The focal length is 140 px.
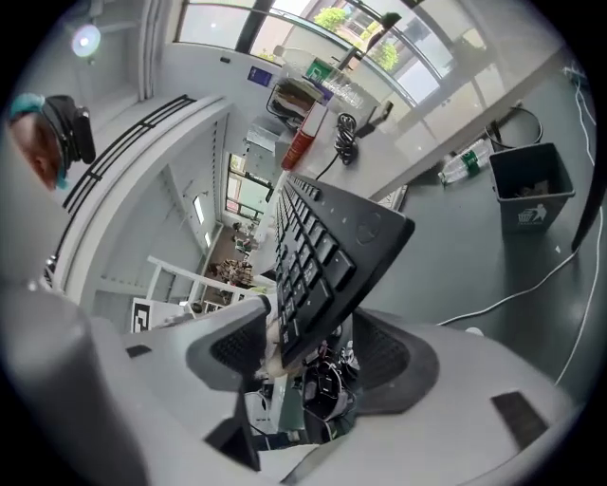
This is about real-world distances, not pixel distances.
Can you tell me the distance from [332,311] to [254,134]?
3401 mm

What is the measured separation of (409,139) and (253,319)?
15.6 centimetres

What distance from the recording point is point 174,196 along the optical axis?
2248mm

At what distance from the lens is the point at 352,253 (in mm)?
76

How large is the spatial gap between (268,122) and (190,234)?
143.41 inches

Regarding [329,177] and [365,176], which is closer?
[365,176]

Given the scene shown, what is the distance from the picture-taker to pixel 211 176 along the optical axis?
3.463 m

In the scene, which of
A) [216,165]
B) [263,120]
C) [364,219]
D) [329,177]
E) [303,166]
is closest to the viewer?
[364,219]

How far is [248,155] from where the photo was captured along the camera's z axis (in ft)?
9.443

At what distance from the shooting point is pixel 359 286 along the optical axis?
0.063 m

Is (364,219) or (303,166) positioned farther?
(303,166)

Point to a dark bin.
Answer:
(532, 194)

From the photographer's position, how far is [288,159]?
1.785 ft

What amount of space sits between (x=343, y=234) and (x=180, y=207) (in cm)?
377.5

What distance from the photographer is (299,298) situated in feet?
0.341

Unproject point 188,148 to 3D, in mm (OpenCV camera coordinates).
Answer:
(-2284, -1782, 2046)

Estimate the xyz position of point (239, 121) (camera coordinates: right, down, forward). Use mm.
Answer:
(-1450, -2613, 2451)

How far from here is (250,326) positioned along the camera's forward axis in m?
0.079
